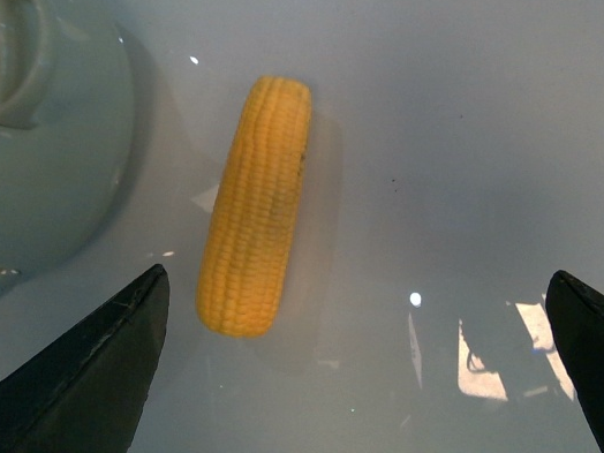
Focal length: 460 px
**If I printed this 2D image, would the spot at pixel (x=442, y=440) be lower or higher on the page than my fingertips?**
The spot at pixel (x=442, y=440) is lower in the 2D image.

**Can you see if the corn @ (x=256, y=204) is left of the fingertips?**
Yes

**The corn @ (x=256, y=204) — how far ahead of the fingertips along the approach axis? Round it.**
Around 14 centimeters forward.

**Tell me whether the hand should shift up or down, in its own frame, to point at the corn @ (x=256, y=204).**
You'd move down.

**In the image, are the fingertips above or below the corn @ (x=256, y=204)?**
The fingertips appear below the corn @ (x=256, y=204) in the image.

